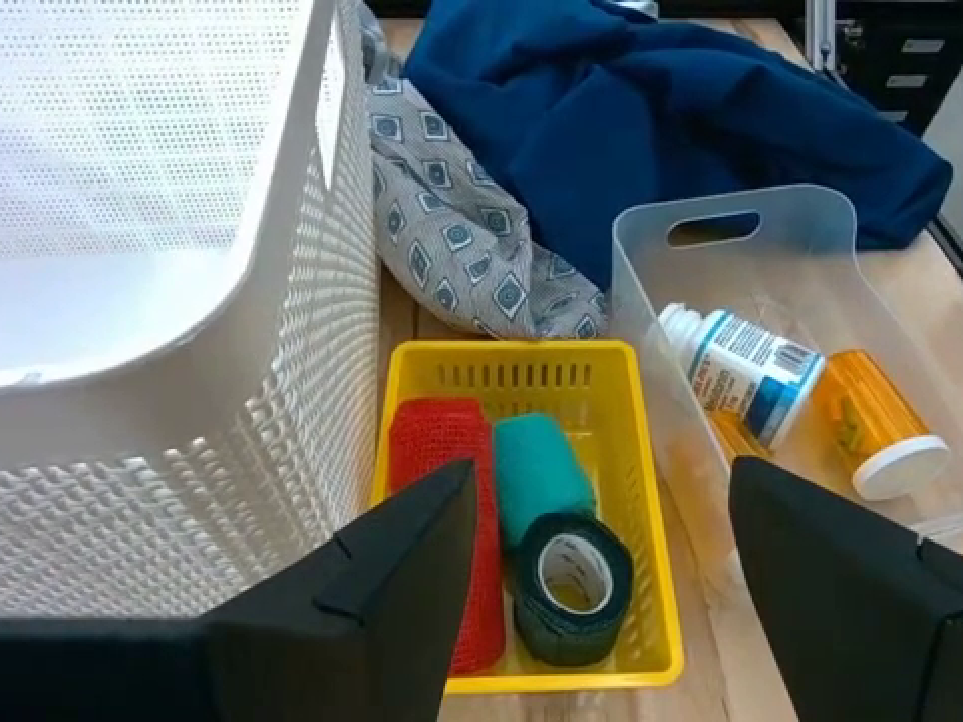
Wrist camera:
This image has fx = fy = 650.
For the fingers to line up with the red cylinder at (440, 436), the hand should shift 0.055 meters to the left.
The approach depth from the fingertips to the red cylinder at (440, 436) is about 0.144 meters.
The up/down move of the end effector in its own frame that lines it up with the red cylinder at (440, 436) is 0.061 meters down.
